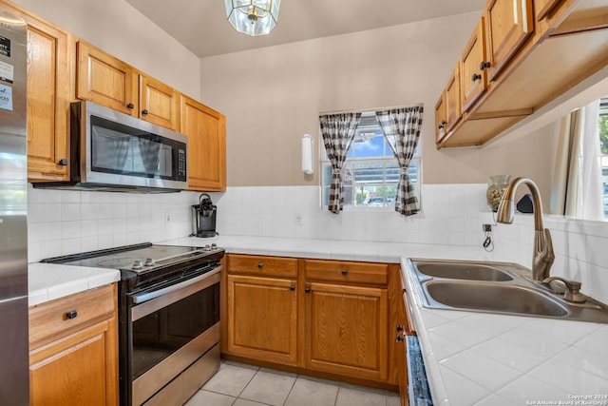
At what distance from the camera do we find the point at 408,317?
1.18 m

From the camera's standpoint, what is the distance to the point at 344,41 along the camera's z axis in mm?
2598

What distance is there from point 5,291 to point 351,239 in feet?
6.99

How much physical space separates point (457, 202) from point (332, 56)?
1680 millimetres

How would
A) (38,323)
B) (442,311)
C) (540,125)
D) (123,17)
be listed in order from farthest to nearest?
(123,17), (540,125), (38,323), (442,311)

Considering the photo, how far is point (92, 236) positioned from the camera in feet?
6.28

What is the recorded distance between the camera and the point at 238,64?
2918 millimetres

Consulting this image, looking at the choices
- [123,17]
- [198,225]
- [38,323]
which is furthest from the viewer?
[198,225]

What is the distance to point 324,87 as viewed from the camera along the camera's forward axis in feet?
8.69

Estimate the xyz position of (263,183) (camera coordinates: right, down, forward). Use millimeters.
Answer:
(-397, -187, 2824)

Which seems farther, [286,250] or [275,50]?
[275,50]

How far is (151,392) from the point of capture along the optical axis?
1.52m

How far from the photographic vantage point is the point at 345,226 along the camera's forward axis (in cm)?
257

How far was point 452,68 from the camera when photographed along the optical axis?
2.33m

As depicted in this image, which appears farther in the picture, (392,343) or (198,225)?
(198,225)

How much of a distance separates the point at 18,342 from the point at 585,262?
198cm

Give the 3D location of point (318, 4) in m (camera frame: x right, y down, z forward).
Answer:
(0.11, -1.53, 2.21)

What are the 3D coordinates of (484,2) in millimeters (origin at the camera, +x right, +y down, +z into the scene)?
(1362, -1516, 2172)

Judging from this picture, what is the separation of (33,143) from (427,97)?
259 cm

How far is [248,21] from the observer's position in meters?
1.59

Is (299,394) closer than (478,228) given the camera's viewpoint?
Yes

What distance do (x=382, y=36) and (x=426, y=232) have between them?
1725mm

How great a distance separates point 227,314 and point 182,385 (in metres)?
0.52
